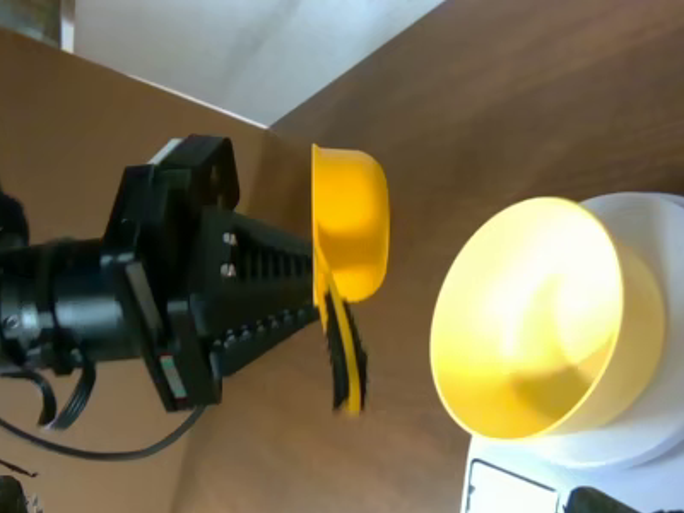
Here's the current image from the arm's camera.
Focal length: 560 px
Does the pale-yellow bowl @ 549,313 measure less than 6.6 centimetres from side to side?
No.
